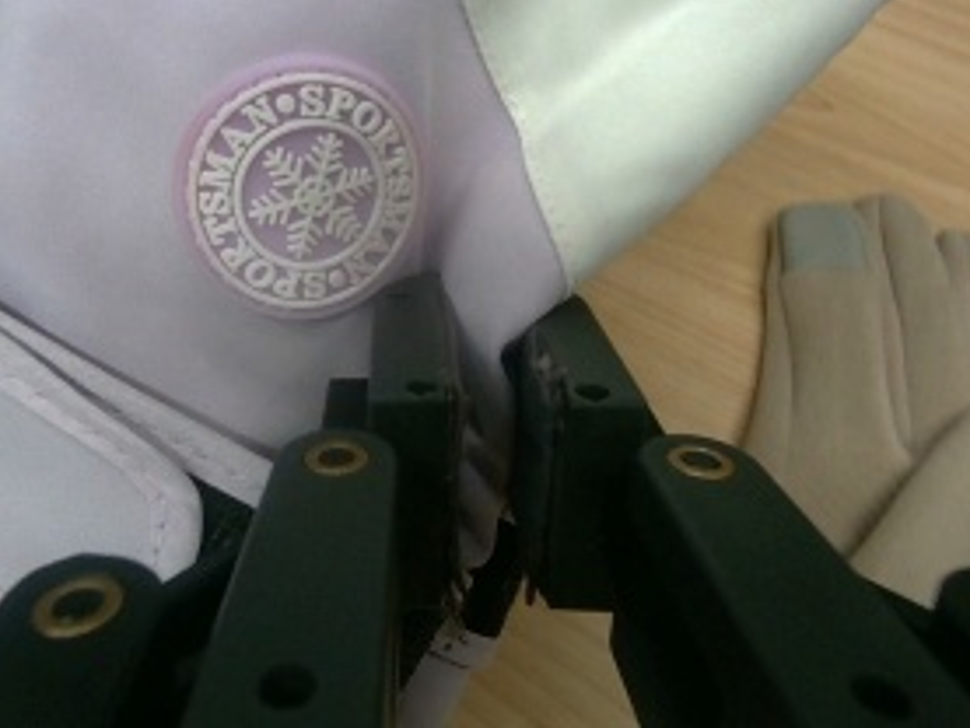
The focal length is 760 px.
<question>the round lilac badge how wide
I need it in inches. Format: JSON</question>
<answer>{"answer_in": 1.1}</answer>
